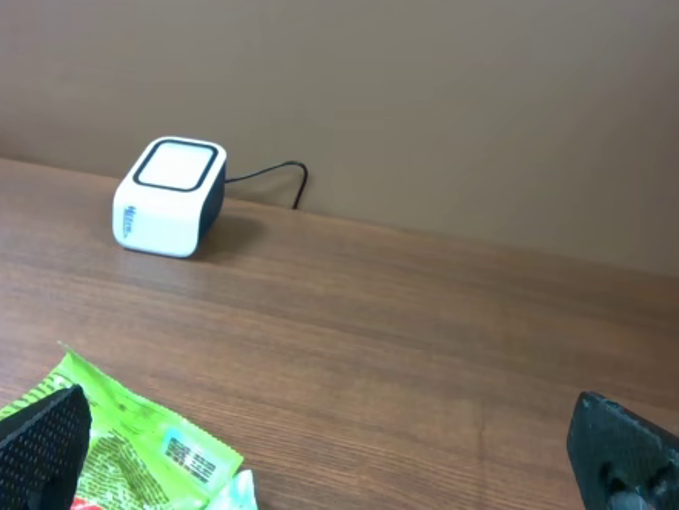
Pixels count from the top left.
Question: Is the separation between the barcode label located at (196, 463) and the tool tip below 120 millimetres? (Y/N)
Answer: N

